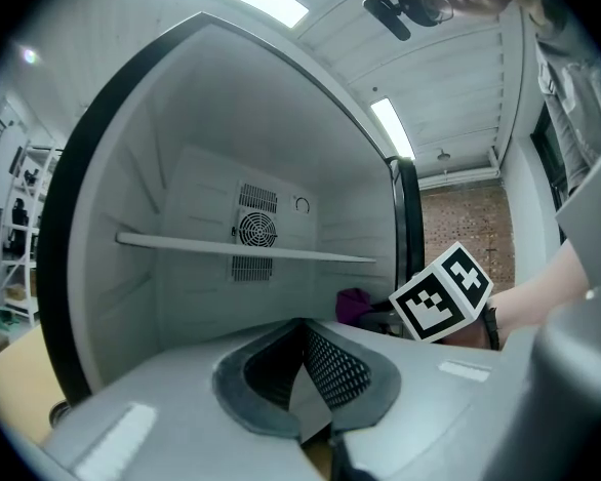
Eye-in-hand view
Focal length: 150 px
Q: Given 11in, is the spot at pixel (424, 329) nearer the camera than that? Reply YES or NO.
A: YES.
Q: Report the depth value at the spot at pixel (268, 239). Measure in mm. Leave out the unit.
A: 319
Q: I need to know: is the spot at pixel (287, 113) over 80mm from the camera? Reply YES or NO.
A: YES.
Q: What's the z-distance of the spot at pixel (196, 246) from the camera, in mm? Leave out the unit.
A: 104
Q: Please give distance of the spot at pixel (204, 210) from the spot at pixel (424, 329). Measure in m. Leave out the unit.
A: 0.349
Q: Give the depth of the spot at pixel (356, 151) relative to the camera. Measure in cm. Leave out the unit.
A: 25.1
